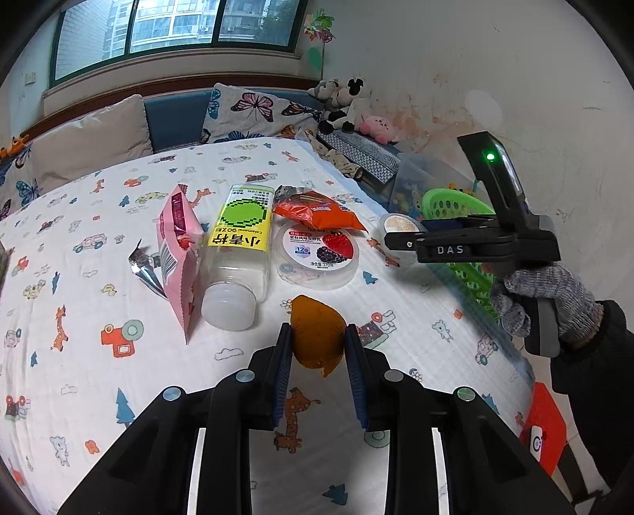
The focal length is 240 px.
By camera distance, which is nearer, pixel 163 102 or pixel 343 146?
pixel 163 102

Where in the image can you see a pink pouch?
(178, 253)

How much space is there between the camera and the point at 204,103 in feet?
2.782

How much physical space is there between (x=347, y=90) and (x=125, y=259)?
131.9 centimetres

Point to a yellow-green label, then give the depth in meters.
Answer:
(243,218), 0.211 meters

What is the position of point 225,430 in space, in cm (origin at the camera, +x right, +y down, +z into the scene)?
(-2.5, 4.4, 5.3)

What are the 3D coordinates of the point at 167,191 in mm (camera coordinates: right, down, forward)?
(-214, -113, 293)

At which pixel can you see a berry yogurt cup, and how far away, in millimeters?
(319, 253), 238 millimeters

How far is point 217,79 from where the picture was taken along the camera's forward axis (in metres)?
0.993

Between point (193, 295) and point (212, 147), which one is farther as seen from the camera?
point (212, 147)

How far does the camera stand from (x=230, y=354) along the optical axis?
6.62 inches

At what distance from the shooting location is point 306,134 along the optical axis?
1052mm

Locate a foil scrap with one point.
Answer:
(145, 267)

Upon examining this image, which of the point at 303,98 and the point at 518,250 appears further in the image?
the point at 303,98

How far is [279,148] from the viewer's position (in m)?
0.468

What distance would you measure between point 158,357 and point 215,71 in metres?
1.890

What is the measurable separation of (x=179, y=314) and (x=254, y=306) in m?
0.056

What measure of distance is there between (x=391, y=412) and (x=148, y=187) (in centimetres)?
39.9

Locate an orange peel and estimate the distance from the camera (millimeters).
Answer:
(317, 337), 116 millimeters

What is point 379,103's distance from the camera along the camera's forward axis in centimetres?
109.2

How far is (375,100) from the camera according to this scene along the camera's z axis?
1.101m

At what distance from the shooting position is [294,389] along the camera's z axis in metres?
0.161
